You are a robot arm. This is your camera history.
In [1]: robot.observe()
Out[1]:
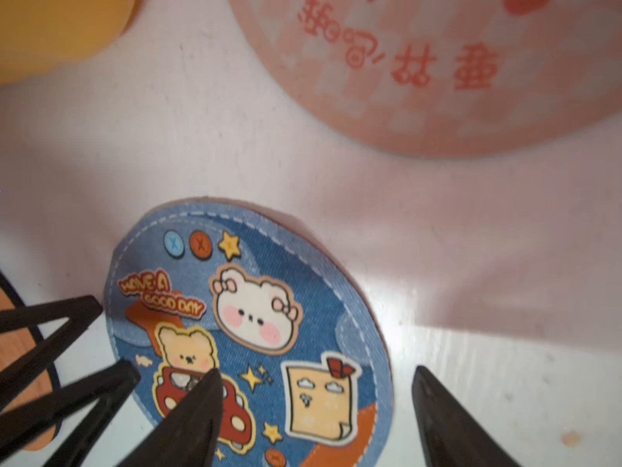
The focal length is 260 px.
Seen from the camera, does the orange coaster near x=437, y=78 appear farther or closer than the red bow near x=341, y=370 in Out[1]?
Closer.
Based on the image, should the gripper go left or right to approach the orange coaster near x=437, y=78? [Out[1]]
Right.
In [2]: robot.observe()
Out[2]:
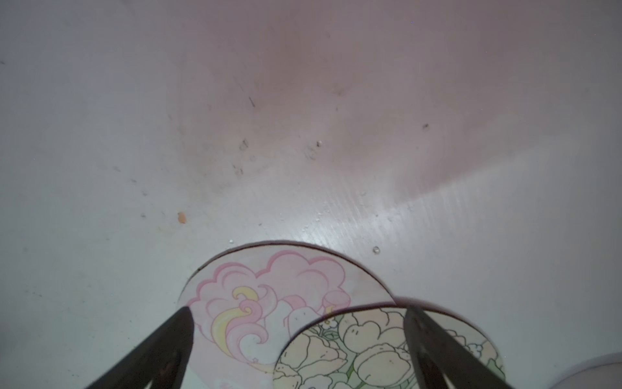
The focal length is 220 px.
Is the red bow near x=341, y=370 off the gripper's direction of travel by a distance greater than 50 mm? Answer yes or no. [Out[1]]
No.
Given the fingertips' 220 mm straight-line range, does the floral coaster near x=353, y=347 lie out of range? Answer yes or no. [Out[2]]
No.
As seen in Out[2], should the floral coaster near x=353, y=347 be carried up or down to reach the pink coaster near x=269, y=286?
Up.
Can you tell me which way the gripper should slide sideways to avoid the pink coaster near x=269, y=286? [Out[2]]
Right.
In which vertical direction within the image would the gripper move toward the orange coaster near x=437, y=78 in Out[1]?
Up.
